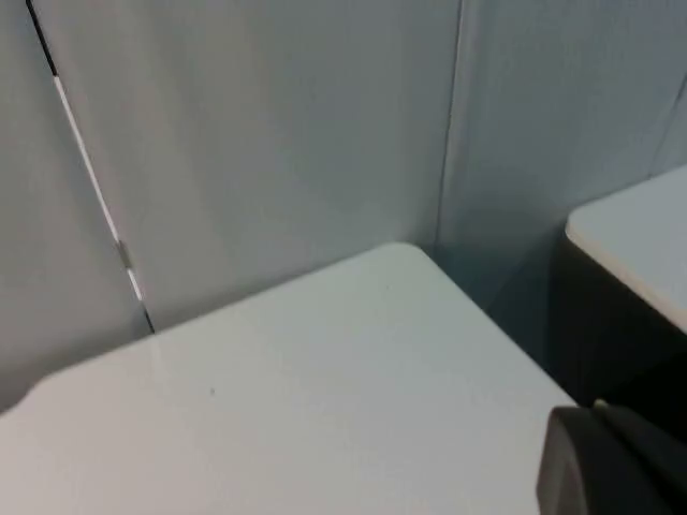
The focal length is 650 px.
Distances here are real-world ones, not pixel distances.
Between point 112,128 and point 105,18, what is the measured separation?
0.102m

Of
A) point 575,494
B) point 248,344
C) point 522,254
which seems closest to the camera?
point 575,494

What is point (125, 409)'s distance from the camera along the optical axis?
2.307 ft

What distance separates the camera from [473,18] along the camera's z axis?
697mm

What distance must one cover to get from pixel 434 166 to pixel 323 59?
0.230m

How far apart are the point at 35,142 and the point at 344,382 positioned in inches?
15.07

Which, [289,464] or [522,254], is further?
[522,254]

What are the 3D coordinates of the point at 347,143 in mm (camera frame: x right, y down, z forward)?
(6, -150, 738)

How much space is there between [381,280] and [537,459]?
28.8cm

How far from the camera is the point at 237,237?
764 millimetres

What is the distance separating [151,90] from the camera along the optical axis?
1.965 feet

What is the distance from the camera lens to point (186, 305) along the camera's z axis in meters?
0.802

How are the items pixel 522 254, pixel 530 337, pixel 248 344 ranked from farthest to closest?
pixel 530 337 > pixel 522 254 > pixel 248 344

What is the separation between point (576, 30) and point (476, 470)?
0.516 meters

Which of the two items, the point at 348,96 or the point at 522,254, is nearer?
the point at 348,96

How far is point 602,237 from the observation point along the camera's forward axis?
2.934 feet

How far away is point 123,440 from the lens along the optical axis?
2.216ft

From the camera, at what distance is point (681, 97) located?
3.093 feet

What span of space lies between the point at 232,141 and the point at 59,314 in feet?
0.902

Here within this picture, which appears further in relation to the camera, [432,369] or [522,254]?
[522,254]

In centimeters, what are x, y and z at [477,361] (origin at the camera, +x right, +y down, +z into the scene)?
(14.9, 9.4, 72.6)

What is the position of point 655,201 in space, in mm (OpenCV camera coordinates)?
(450, -108, 950)

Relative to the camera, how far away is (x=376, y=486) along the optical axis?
0.626 metres
